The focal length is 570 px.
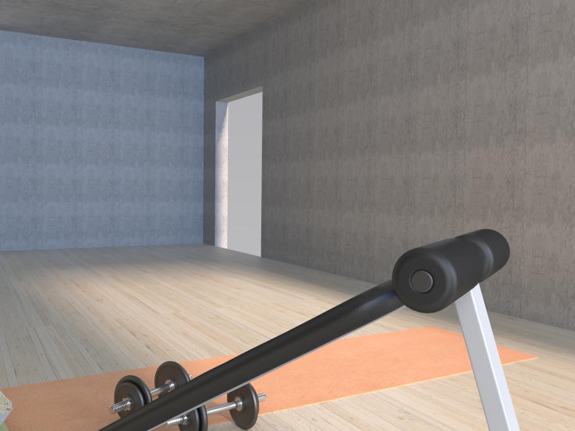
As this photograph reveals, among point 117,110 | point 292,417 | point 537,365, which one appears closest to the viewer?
point 292,417

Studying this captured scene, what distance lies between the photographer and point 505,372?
2.58 metres

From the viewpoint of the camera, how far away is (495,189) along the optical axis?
3853 mm

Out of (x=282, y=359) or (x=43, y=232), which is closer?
(x=282, y=359)

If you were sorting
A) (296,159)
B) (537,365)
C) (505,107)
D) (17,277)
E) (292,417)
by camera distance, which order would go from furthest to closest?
1. (296,159)
2. (17,277)
3. (505,107)
4. (537,365)
5. (292,417)

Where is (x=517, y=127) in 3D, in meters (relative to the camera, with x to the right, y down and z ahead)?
(1.49, -0.57, 3.70)

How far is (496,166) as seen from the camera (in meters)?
3.84

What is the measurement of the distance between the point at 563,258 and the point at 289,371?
6.29 ft

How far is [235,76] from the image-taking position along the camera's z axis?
7.42m

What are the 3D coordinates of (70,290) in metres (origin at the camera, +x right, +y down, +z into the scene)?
(-1.71, 0.59, 4.44)

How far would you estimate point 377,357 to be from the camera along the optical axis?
9.13ft

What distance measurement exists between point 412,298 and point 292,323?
111 inches

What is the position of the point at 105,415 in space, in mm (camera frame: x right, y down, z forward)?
(-649, 716, 2014)

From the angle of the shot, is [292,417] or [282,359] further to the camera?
[292,417]

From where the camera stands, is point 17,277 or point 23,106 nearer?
point 17,277

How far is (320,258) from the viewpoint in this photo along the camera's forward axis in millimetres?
5724

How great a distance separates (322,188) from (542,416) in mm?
3766

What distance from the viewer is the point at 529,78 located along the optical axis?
361 cm

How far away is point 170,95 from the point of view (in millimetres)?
8132

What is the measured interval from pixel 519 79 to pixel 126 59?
571 cm

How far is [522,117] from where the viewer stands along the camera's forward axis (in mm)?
3659

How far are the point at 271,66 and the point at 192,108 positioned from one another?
2.14 meters

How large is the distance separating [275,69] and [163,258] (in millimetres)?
2535
